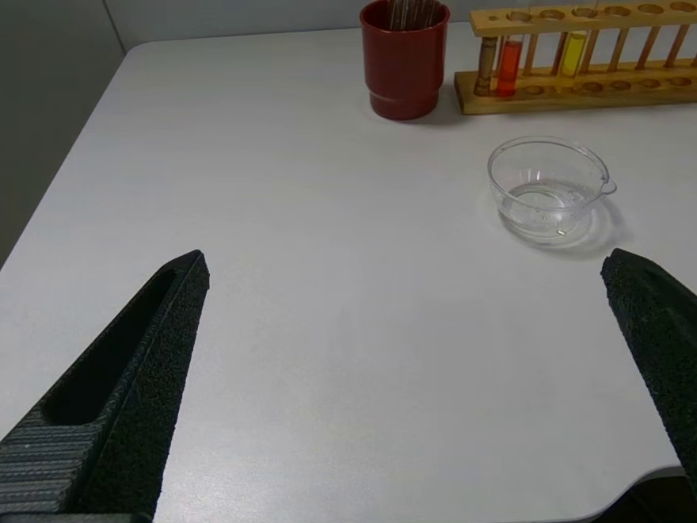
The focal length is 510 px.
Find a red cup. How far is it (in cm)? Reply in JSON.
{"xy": [403, 54], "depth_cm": 45.3}
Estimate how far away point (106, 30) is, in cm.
66.9
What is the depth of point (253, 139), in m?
0.487
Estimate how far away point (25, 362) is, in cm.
33.6
